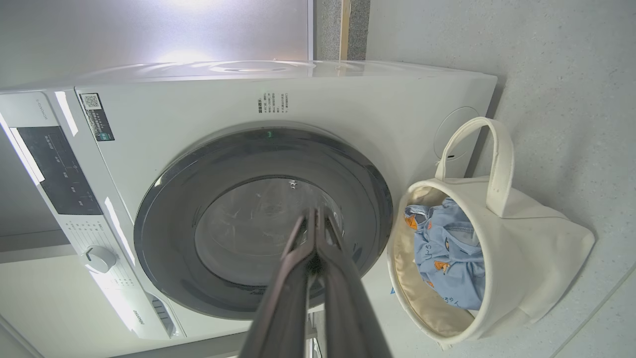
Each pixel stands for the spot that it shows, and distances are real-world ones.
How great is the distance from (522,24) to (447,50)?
0.554 feet

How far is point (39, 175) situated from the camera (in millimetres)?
355

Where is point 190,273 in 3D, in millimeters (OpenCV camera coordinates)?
(-242, 186, 471)

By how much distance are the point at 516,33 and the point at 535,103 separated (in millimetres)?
127

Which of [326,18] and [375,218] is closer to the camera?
[375,218]

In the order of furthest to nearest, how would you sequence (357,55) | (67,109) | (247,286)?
(357,55) > (247,286) > (67,109)

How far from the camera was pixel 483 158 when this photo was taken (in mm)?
493

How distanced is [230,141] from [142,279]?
1.197 feet

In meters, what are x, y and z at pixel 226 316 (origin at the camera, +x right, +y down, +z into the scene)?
(-0.193, 0.301, 0.527)

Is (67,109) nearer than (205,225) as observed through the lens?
Yes

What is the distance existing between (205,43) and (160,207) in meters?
0.907

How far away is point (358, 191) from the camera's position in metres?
0.424

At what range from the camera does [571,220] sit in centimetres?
35.9

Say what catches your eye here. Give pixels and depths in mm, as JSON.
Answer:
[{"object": "door", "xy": [263, 219], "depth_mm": 491}, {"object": "basket", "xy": [536, 248], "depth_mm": 307}]

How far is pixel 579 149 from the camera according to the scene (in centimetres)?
34.1

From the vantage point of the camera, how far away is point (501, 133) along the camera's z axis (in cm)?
30.2

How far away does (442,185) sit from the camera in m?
0.366

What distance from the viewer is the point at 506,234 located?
30.7cm
